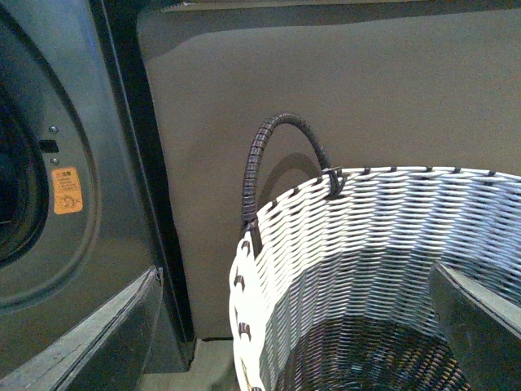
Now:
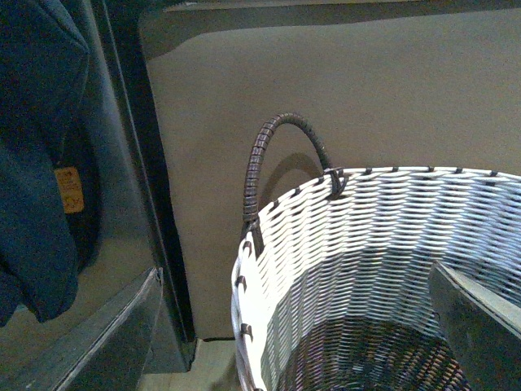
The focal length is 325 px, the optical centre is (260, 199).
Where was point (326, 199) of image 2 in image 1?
[324, 198]
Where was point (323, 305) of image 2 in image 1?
[322, 305]
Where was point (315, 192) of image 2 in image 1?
[313, 192]
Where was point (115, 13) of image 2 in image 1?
[113, 13]
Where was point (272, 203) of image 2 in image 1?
[270, 203]
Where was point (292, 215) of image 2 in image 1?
[291, 215]
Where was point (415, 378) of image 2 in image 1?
[414, 377]
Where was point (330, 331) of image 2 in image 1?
[328, 331]
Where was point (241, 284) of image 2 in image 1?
[239, 284]
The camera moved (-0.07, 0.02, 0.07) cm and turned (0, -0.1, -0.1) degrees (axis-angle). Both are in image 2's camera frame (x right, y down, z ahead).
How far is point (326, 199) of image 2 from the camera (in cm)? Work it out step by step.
Same point in image 1: (324, 198)
Lens distortion: small
With the camera's turn undone = (324, 198) rotated by (0, 0.1, 0.1) degrees = (325, 198)
Shift in x = 325 - 326 = -1 px, too small to triangulate
Depth ≈ 36.8 cm
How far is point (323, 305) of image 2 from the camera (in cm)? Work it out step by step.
Same point in image 1: (322, 305)
Lens distortion: small
With the camera's turn undone = (322, 305) rotated by (0, 0.1, 0.1) degrees = (322, 305)
Shift in x = 322 - 323 = -1 px, too small to triangulate
Depth ≈ 47.2 cm
